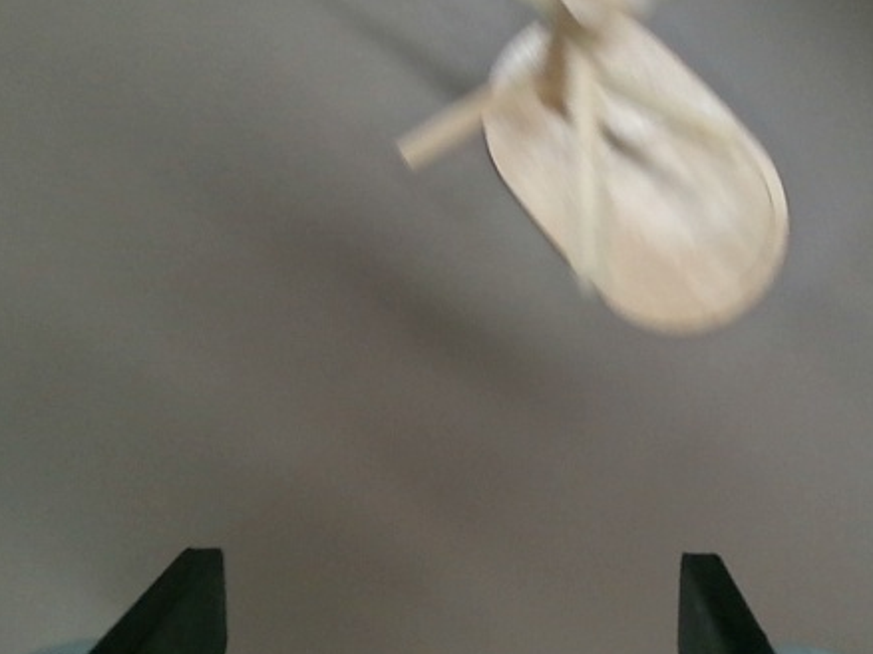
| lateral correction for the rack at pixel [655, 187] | right |
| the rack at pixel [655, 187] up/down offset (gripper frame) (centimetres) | 8.8 up |
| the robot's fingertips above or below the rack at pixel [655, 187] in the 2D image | below |
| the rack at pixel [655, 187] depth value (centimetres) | 48.0 |
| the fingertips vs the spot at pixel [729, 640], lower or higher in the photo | higher |
